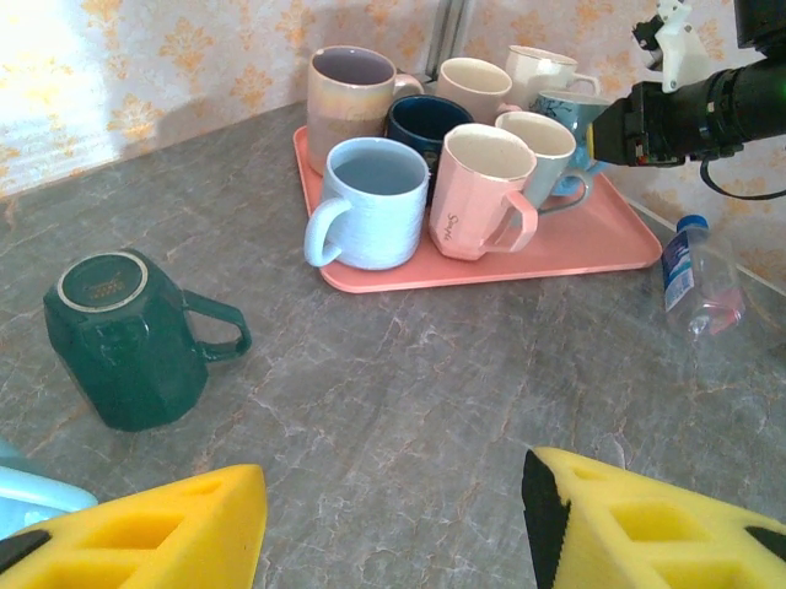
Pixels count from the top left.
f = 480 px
### To stretch a string straight from the camera to one object, which needs the shorter string, the dark green mug @ column 118, row 325 or the light blue mug @ column 366, row 220?
the dark green mug

### If I widen the canvas only on the side opposite where the dark green mug @ column 118, row 325 lies relative to the gripper, do I extend the right or left edge?
right

### Interpolating halfway from the light blue mug @ column 366, row 220 toward the dark green mug @ column 118, row 325, is the new point to the right or left of where you started?
left

### After giving the photo a quarter turn to the left, is the gripper above or below the handle @ column 321, row 252?
above

